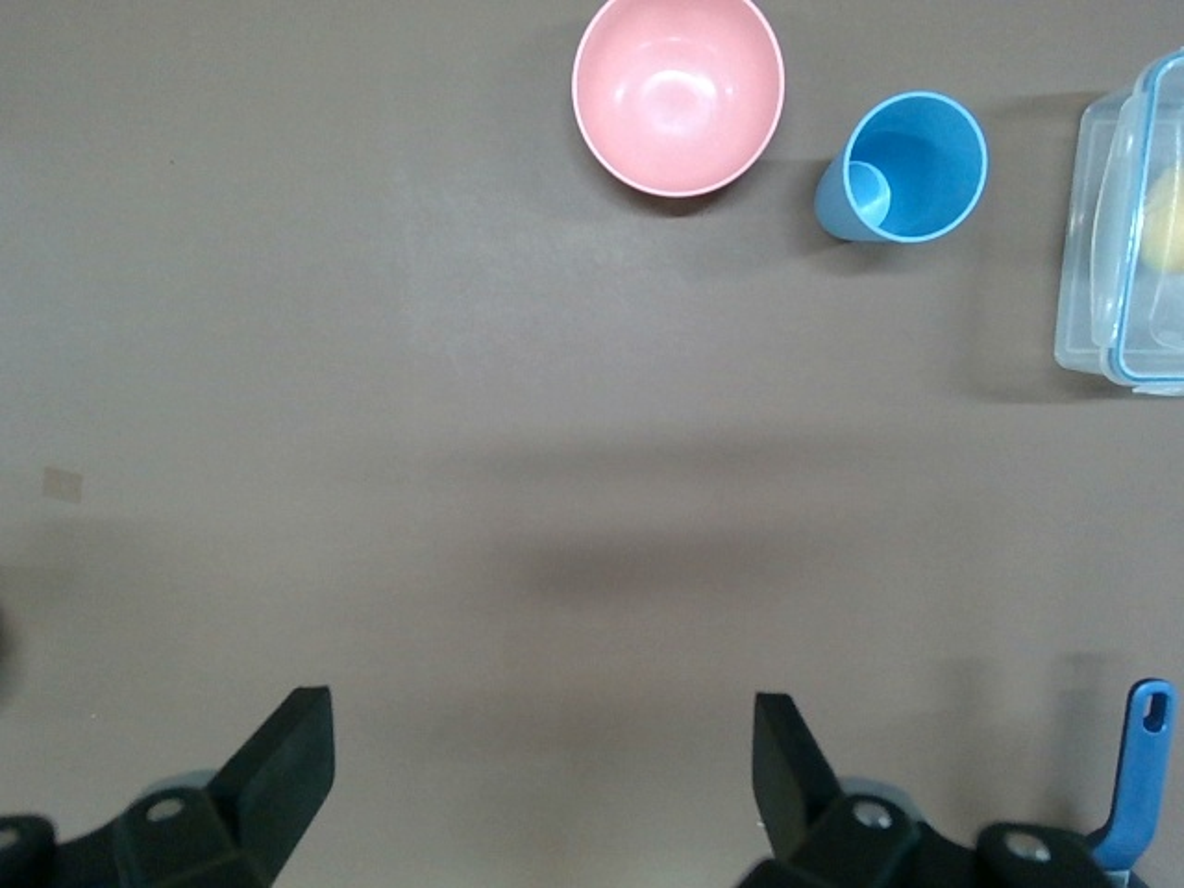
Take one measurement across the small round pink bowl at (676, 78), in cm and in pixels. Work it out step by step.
True size ≈ 13.4 cm
Opposite edges: (574, 98), (783, 98)
Apparent size = 783 - 574 = 209 px
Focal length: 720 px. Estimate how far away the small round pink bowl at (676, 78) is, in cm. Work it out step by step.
Distance from the camera = focal length · true size / apparent size = 720 · 13.4 / 209 = 46.2 cm
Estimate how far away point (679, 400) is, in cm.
53.4
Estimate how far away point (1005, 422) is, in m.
0.535
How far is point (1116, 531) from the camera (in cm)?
54.7
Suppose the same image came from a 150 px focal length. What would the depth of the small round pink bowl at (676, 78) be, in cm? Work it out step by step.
Distance from the camera = focal length · true size / apparent size = 150 · 13.4 / 209 = 9.6 cm
